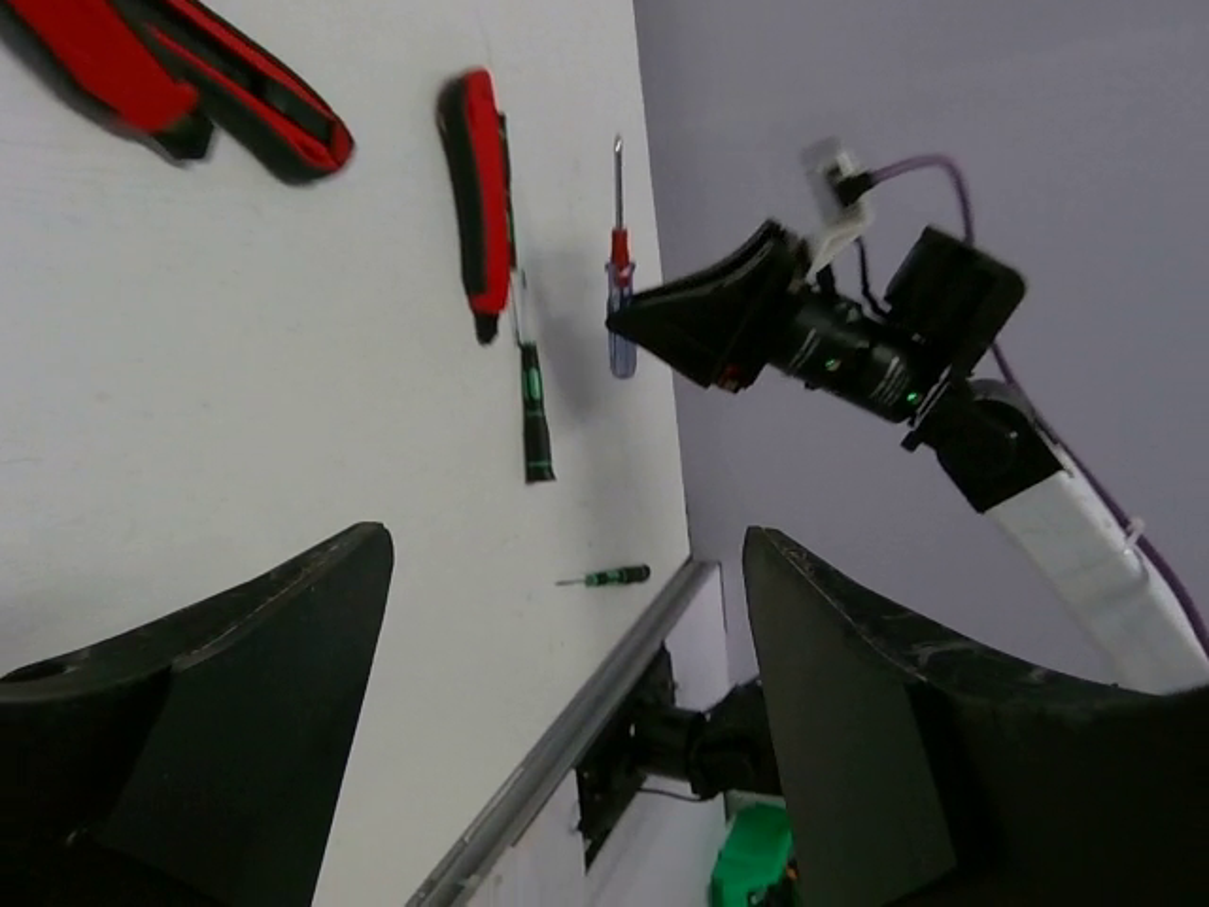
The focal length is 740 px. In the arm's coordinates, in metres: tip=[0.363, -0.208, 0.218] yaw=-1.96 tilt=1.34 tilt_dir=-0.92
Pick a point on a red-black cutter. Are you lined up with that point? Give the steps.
Red-black cutter: pixel (165, 67)
Spot straight below the gripper: (8, 541)
Gap right in the picture ~ 0.018 m
Gap up in the picture ~ 0.163 m
Picture right, in the arm's axes = (cos(yaw), sin(yaw)) = (cos(-1.96), sin(-1.96)) = (-0.379, -0.925)
Picture up, in the arm's axes = (-sin(yaw), cos(yaw)) = (0.925, -0.379)
Move = gap right * picture right + gap up * picture up = 0.018 * (-0.379, -0.925) + 0.163 * (0.925, -0.379) = (0.144, -0.078) m
Target = tip + move = (0.363, -0.208) + (0.144, -0.078) = (0.507, -0.286) m
Length of the move = sqrt(0.144**2 + (-0.078)**2) = 0.164 m
Lined up (within 0.02 m)? 0.164 >= 0.02, so no
